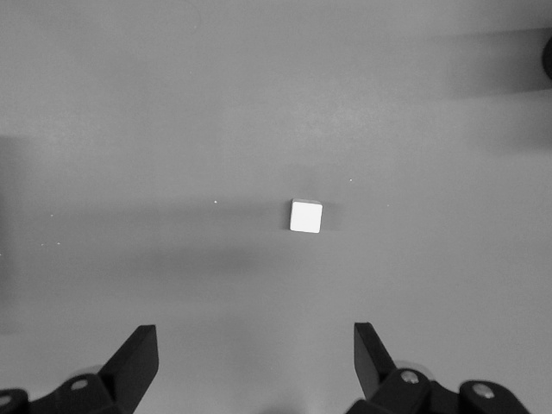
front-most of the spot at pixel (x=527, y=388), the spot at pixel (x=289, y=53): spot at pixel (x=289, y=53)
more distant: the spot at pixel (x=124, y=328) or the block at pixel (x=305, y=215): spot at pixel (x=124, y=328)
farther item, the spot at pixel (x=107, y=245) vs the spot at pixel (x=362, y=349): spot at pixel (x=107, y=245)
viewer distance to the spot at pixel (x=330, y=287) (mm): 634
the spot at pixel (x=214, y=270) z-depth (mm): 636
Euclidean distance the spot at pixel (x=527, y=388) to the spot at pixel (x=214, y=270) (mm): 660
